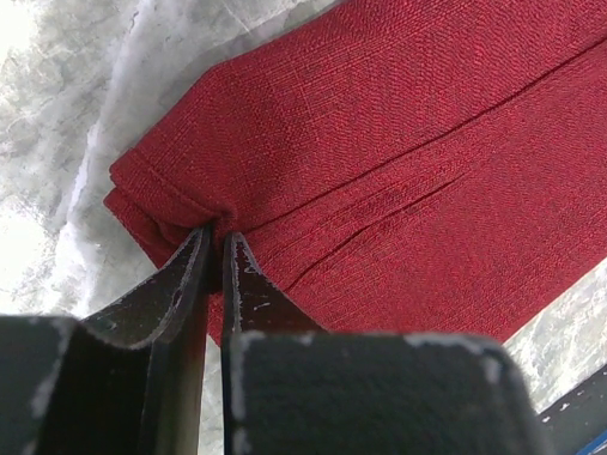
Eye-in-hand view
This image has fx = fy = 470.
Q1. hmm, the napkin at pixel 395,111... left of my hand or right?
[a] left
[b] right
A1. b

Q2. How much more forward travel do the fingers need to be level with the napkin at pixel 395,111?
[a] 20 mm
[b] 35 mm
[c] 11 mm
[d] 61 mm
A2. b

